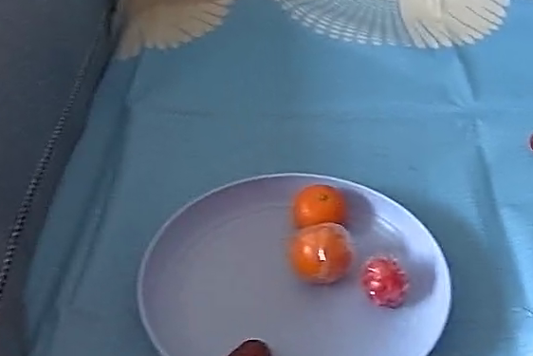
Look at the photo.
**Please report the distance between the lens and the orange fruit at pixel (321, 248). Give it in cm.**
Around 45.6 cm.

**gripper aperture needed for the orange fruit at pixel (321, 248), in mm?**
Close to 41 mm.

